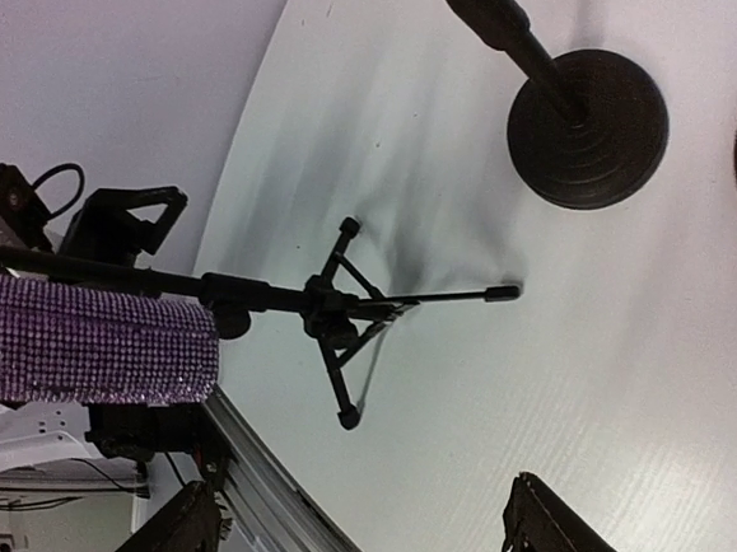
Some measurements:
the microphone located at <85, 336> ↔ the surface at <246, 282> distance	122 mm
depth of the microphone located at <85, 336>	116 mm
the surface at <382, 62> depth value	406 mm
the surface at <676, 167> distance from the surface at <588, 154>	55 mm
